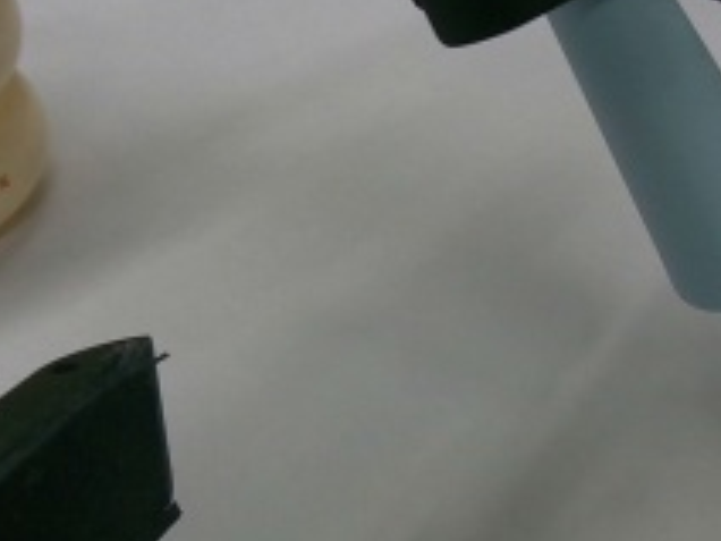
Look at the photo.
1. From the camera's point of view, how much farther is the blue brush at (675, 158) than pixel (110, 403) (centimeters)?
4.6 cm
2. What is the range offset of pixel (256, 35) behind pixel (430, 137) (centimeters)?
4.8 cm
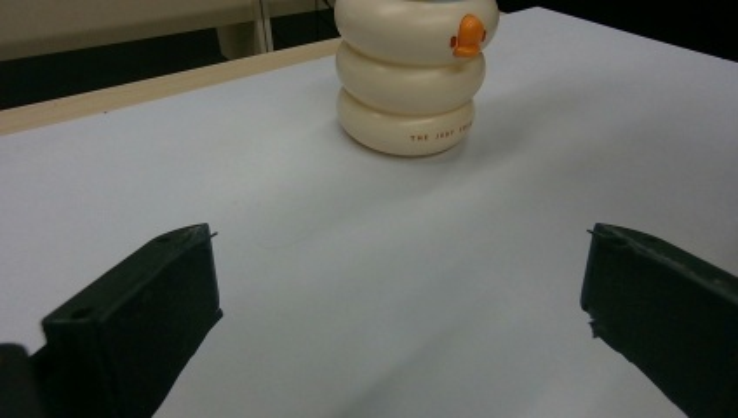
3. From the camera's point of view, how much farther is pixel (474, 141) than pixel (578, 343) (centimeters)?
12.0 cm
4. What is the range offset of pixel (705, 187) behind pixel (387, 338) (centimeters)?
8.6 cm
